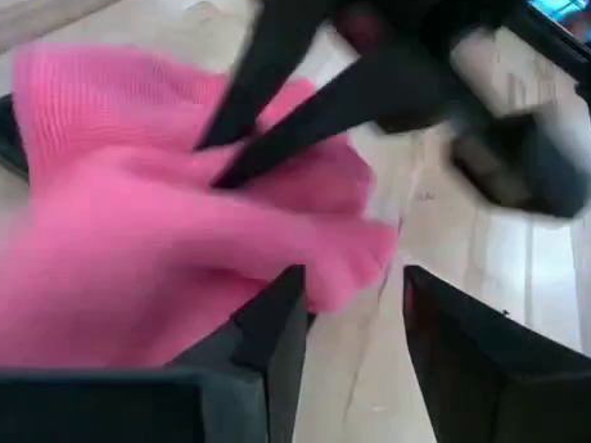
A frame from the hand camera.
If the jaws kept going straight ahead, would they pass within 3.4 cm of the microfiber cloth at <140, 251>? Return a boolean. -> False
